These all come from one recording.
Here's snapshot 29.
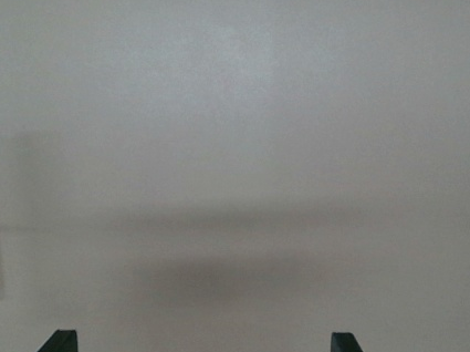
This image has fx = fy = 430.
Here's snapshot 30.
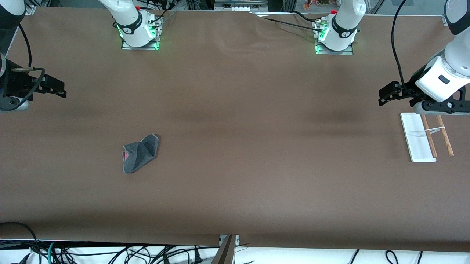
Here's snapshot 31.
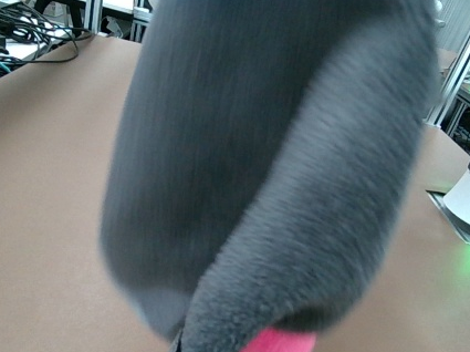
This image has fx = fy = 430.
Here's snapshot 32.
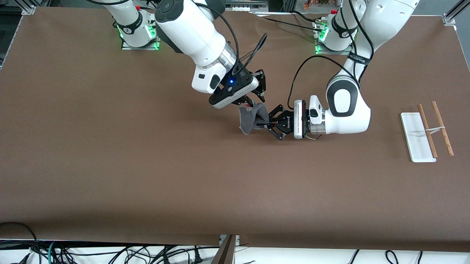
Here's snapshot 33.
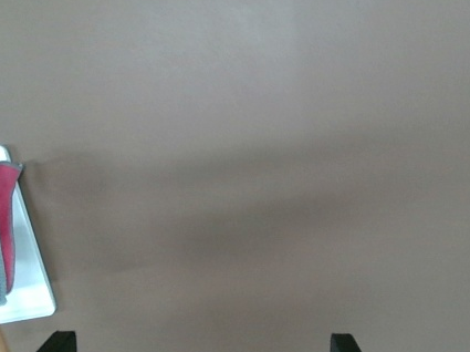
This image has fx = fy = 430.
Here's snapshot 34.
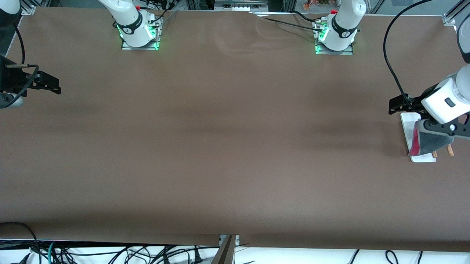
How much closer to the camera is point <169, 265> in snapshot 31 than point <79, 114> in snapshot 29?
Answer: 390mm
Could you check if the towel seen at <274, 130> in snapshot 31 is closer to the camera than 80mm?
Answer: No
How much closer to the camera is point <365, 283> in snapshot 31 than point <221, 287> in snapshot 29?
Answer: 442mm
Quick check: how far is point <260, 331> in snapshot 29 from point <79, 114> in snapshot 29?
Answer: 371mm
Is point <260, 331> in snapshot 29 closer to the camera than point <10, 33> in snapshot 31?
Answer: Yes
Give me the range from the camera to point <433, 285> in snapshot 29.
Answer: 572mm
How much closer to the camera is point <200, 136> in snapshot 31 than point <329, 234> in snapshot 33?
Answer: 421mm
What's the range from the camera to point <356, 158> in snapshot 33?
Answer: 531mm
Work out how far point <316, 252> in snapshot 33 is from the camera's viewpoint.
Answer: 561mm
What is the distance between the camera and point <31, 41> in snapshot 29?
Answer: 526mm
